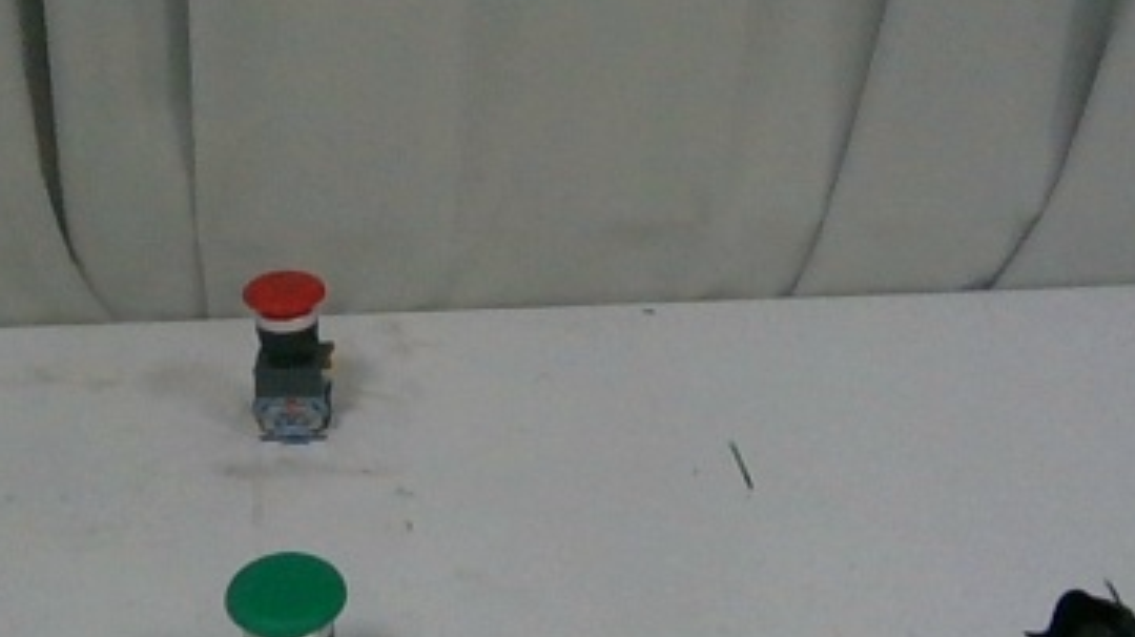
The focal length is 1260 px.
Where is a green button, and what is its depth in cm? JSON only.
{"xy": [285, 594], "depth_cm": 39.8}
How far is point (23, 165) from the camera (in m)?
0.641
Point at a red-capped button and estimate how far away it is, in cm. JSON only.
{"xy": [279, 294], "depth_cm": 58.1}
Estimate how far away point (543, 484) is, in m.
0.574
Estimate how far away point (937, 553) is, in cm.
52.6
